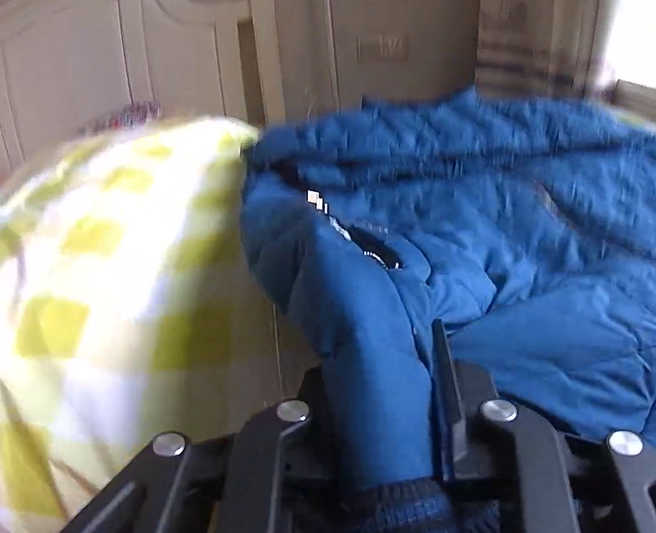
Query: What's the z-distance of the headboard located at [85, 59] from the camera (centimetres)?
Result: About 107.8 cm from the camera.
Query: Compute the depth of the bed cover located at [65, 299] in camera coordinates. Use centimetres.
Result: Approximately 27.8 cm.
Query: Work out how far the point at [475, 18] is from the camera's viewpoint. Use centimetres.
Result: About 115.7 cm from the camera.
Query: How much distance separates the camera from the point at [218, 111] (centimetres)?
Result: The depth is 123.4 cm.
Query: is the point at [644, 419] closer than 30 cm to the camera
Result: Yes.
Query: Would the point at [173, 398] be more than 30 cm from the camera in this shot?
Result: No.
